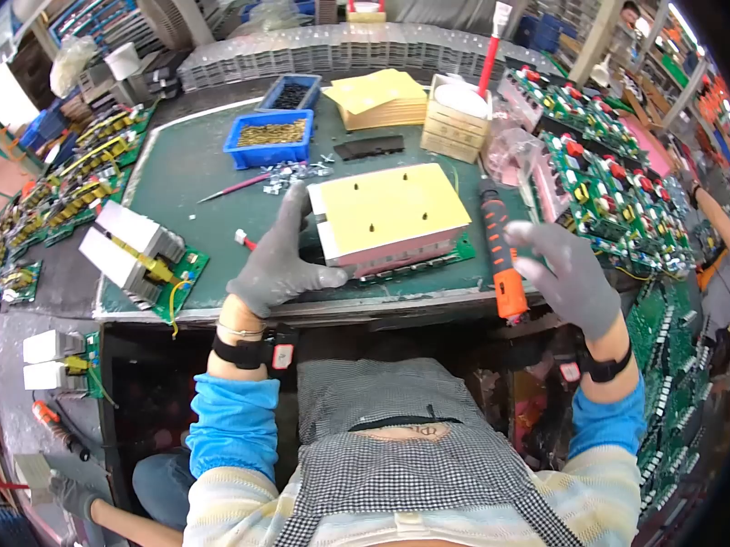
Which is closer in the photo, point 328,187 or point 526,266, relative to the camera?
point 526,266

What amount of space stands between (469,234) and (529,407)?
637 millimetres

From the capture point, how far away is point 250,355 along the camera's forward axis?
11.83 inches

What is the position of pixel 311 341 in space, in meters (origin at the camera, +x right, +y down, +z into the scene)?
(-0.117, 0.151, 0.596)

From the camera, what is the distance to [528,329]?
63.7 cm

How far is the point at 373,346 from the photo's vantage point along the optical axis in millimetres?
599

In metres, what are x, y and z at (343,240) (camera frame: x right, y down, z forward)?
(-0.022, -0.034, 0.296)

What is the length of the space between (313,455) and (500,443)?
0.201 meters

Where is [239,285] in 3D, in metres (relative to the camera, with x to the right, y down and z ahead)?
(-0.140, 0.014, 0.291)

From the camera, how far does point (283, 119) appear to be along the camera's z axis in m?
0.446

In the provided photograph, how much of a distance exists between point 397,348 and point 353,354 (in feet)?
0.432

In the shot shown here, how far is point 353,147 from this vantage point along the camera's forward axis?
1.512 ft

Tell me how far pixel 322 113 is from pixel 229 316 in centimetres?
45.0

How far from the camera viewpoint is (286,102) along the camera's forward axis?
1.596 feet

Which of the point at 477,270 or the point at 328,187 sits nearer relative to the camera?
the point at 328,187

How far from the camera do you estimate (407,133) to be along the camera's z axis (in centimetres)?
48.7

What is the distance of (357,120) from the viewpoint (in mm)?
463

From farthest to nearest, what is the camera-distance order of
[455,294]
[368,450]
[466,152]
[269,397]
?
[466,152] > [455,294] > [269,397] > [368,450]

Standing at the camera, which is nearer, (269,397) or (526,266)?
(526,266)

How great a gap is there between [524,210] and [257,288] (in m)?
0.450

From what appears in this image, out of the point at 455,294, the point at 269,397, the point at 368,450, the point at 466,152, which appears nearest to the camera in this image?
the point at 368,450

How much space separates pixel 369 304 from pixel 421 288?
0.075m

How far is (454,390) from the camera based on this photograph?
1.549ft
